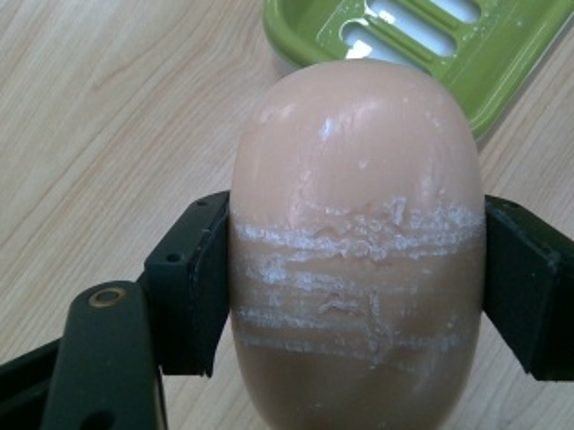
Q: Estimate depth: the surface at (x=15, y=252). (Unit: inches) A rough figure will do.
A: Somewhere near 7 in.
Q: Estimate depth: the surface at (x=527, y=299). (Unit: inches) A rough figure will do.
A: Somewhere near 3 in.
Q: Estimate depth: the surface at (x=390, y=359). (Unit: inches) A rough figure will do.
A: Somewhere near 3 in.
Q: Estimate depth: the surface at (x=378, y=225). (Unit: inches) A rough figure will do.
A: Somewhere near 3 in.
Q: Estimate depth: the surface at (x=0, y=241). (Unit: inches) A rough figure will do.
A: Somewhere near 7 in.
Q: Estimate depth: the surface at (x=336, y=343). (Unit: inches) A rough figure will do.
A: Somewhere near 3 in.
